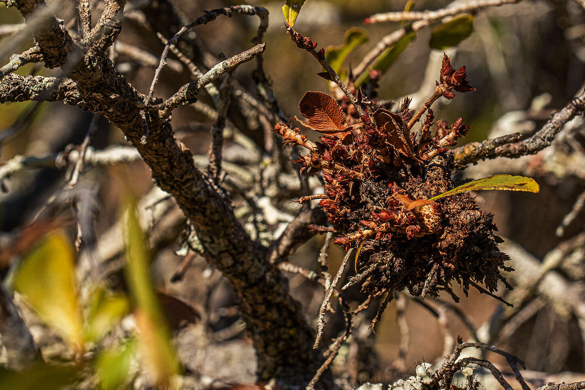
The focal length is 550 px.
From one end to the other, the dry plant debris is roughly 0.118 meters.
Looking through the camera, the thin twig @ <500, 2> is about 0.305 meters away.
